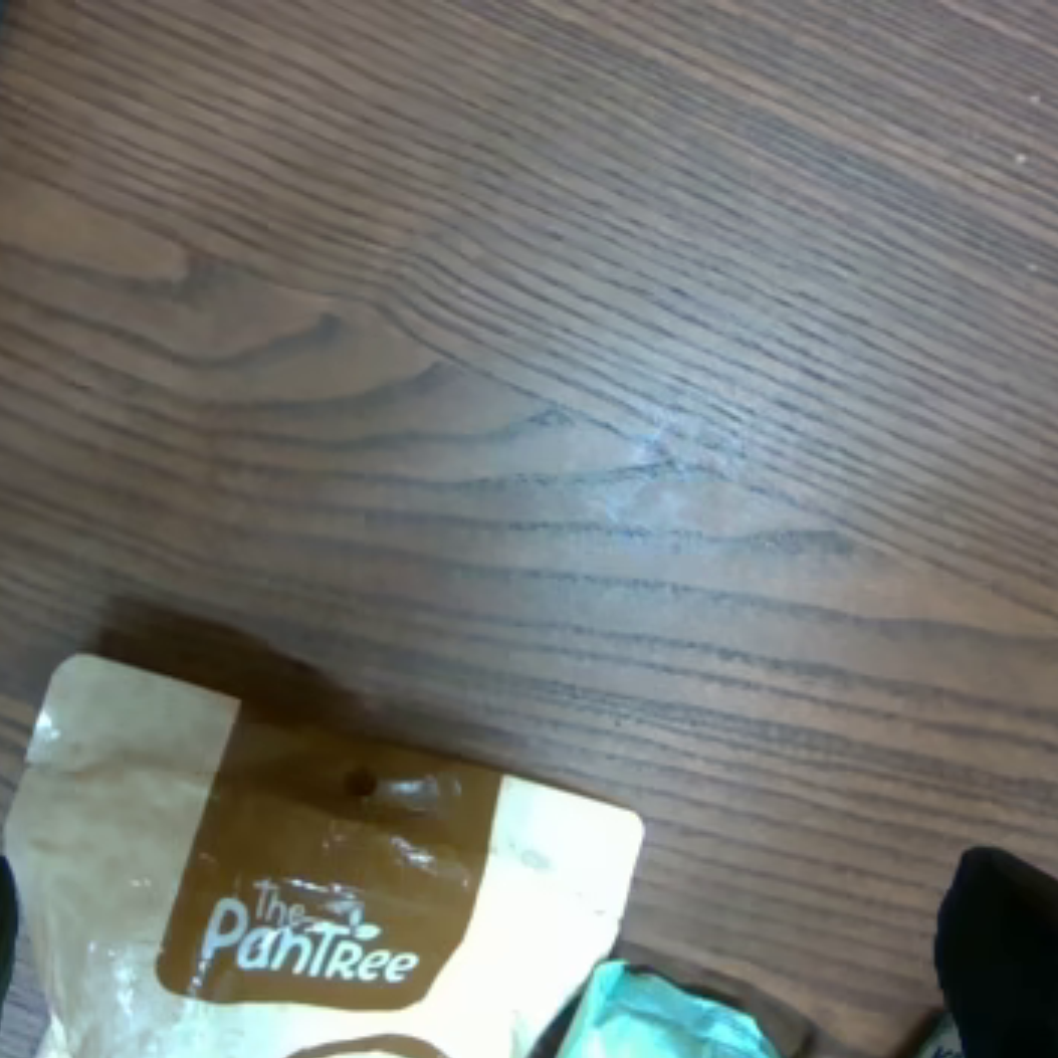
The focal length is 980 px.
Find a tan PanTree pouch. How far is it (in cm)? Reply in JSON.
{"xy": [324, 902], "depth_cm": 22.7}
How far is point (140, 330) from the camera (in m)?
0.244
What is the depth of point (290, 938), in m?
0.225
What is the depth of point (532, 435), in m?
0.252
